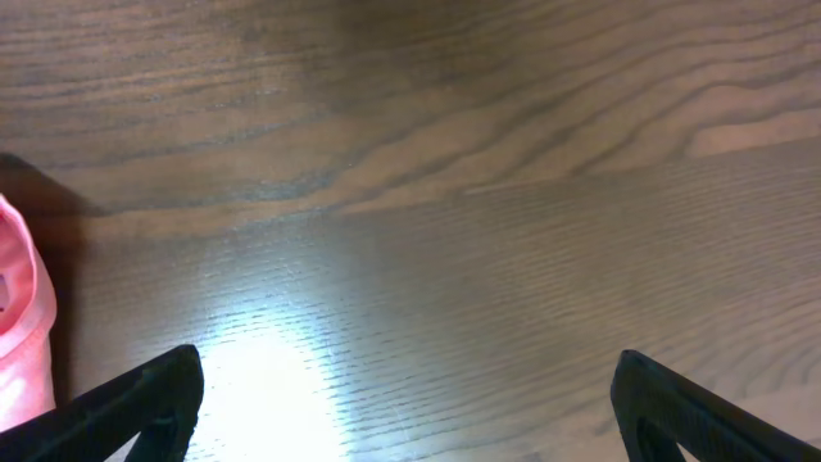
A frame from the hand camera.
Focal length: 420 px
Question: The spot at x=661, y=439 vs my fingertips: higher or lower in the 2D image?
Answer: Lower.

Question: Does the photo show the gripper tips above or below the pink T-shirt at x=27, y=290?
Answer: Below.

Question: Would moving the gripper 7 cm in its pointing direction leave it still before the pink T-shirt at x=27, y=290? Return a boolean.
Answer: True

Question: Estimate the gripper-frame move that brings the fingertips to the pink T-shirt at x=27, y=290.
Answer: 7.4 in to the left, then 1.6 in down, then 3.9 in forward.

